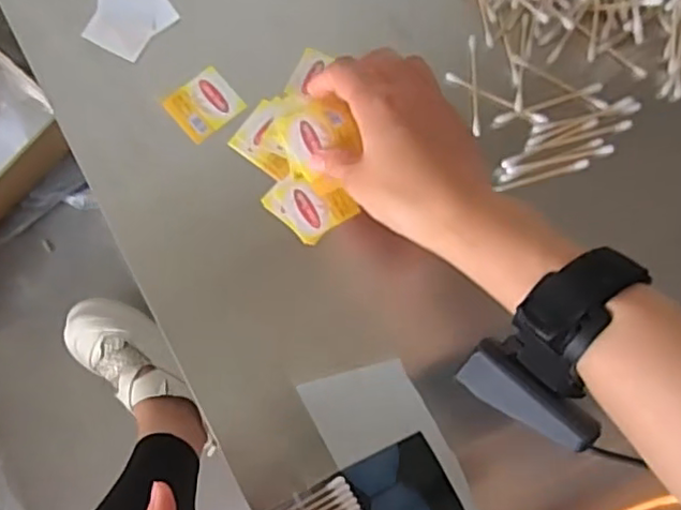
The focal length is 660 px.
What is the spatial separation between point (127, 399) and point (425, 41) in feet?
1.687

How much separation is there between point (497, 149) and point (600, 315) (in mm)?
185

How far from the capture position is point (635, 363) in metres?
0.280

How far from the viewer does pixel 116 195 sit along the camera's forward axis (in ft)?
1.379

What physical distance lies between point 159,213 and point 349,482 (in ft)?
0.689

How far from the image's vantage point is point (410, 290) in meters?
0.471

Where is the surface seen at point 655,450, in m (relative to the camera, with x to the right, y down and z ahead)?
(0.130, 0.083, 0.279)

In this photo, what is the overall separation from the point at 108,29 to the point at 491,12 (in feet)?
0.846

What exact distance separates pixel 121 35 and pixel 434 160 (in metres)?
0.242

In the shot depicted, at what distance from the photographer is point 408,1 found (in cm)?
47.5

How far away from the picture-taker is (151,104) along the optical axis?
44.3 cm

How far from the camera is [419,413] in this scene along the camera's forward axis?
40.6cm

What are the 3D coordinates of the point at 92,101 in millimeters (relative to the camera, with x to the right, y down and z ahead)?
(-166, -100, 435)

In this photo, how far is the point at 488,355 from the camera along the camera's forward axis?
0.334m

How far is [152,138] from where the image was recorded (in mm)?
437

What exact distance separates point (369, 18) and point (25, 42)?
0.231 m

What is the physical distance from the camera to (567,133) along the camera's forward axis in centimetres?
45.6

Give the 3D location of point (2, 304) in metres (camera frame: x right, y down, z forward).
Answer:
(-0.459, 0.069, 0.846)
